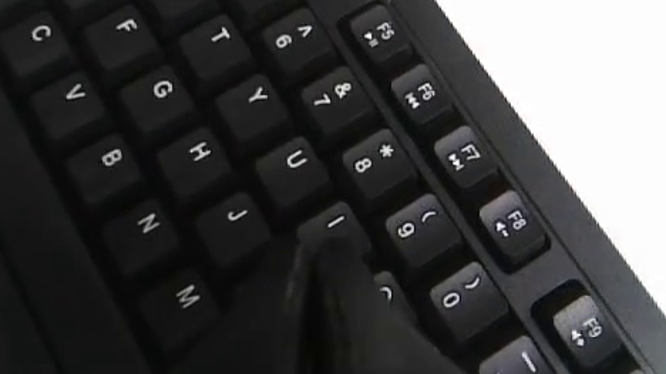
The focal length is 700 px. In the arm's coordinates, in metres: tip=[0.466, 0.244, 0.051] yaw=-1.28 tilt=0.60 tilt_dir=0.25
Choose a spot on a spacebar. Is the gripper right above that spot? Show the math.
Spacebar: pixel (80, 322)
Where the gripper would land: (300, 322)
Gap right in the picture: about -0.049 m
Gap up in the picture: about 0.000 m
Picture right, in the arm's axes = (cos(yaw), sin(yaw)) = (cos(-1.28), sin(-1.28)) = (0.287, -0.958)
Picture up, in the arm's axes = (-sin(yaw), cos(yaw)) = (0.958, 0.287)
Move = gap right * picture right + gap up * picture up = -0.049 * (0.287, -0.958) + 0.000 * (0.958, 0.287) = (-0.014, 0.047) m
New position = tip + move = (0.466, 0.244) + (-0.014, 0.047) = (0.452, 0.291) m
Length of the move = sqrt((-0.014)^2 + 0.047^2) = 0.049 m
Lined up (within 0.02 m)? 0.049 >= 0.02, so no
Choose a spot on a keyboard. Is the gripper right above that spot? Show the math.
Keyboard: pixel (150, 53)
Where the gripper would land: (300, 322)
Gap right in the picture: about -0.038 m
Gap up in the picture: about 0.065 m
Picture right, in the arm's axes = (cos(yaw), sin(yaw)) = (cos(-1.28), sin(-1.28)) = (0.287, -0.958)
Picture up, in the arm's axes = (-sin(yaw), cos(yaw)) = (0.958, 0.287)
Move = gap right * picture right + gap up * picture up = -0.038 * (0.287, -0.958) + 0.065 * (0.958, 0.287) = (0.051, 0.055) m
New position = tip + move = (0.466, 0.244) + (0.051, 0.055) = (0.517, 0.299) m
Length of the move = sqrt(0.051^2 + 0.055^2) = 0.075 m
Lined up (within 0.02 m)? 0.075 >= 0.02, so no
